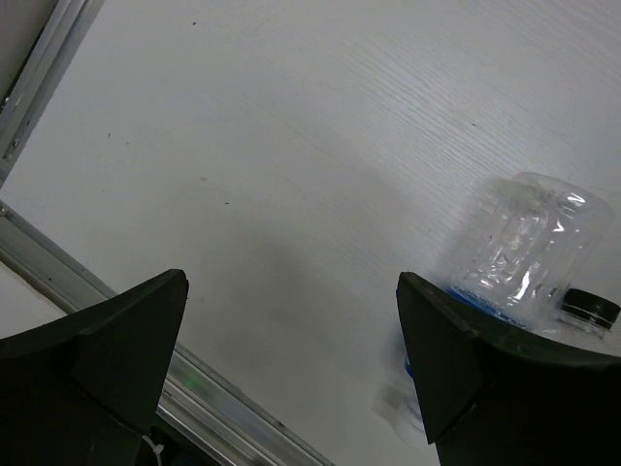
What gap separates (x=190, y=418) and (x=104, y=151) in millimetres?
255

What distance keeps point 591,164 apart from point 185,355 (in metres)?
0.362

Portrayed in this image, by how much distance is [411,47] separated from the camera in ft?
0.922

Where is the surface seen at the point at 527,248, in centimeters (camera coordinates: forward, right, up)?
(28.8, 17.1, -0.9)

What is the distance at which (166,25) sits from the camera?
307mm

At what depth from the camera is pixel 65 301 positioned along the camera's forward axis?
36.5 centimetres

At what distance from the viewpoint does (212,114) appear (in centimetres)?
31.0

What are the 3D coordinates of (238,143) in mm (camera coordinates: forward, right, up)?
(310, -53, 76)

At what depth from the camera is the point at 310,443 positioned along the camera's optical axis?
1.105ft

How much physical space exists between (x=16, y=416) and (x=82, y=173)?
0.319 meters

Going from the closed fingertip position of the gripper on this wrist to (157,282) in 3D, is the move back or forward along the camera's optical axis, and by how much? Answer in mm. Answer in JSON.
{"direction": "back", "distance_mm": 21}

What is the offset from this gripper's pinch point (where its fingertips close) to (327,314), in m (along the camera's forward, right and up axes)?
(0.169, 0.026, -0.048)

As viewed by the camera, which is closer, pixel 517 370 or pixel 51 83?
pixel 517 370

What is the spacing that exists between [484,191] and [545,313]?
0.106 meters

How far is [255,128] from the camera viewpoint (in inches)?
12.06

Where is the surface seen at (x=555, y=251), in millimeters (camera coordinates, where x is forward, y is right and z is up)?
(285, 191, -12)

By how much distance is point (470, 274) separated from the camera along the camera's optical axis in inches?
11.67

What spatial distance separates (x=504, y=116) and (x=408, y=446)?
27.8 centimetres

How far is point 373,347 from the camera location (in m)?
0.316

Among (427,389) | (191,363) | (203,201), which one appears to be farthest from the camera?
(191,363)

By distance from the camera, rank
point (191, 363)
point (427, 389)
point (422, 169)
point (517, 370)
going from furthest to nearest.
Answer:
point (191, 363) → point (422, 169) → point (427, 389) → point (517, 370)

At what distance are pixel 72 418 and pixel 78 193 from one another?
310 millimetres

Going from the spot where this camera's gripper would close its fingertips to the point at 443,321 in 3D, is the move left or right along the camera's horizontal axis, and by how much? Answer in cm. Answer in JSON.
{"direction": "right", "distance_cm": 4.2}

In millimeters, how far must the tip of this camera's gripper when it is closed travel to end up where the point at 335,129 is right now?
181

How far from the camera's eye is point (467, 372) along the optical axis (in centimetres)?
8.5

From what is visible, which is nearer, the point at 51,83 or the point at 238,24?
the point at 238,24

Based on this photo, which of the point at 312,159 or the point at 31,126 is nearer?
the point at 312,159
